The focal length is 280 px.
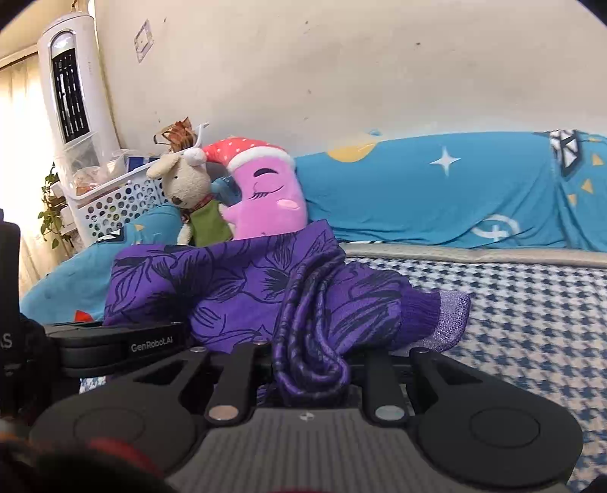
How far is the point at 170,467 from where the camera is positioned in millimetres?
37

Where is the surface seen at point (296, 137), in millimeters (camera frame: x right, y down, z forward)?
(-23, -298, 627)

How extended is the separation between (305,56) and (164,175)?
1.290 ft

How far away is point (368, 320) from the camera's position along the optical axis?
0.344ft

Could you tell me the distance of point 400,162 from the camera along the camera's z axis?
1.407 feet

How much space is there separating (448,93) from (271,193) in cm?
37.1

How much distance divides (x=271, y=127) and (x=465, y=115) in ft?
1.512

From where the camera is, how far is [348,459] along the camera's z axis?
42 millimetres

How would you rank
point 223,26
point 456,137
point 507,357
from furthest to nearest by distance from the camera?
point 223,26
point 456,137
point 507,357

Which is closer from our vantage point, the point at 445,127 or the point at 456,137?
the point at 456,137

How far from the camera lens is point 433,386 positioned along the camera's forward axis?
63mm

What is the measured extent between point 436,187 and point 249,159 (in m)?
0.344

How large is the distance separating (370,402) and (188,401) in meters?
0.047

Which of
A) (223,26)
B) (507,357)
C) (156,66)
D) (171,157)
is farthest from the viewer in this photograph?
(156,66)

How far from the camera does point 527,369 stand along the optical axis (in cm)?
18.6

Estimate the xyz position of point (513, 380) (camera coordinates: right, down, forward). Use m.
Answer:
(0.186, 0.106, 0.186)

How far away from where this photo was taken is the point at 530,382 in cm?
17.4

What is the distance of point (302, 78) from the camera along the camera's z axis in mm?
534

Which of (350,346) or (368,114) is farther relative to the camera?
(368,114)

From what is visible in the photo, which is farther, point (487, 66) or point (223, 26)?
point (223, 26)

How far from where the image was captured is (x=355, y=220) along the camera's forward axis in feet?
1.667

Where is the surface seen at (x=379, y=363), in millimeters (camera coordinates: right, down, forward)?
(23, 32, 83)

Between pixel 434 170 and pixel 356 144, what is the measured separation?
0.694 ft
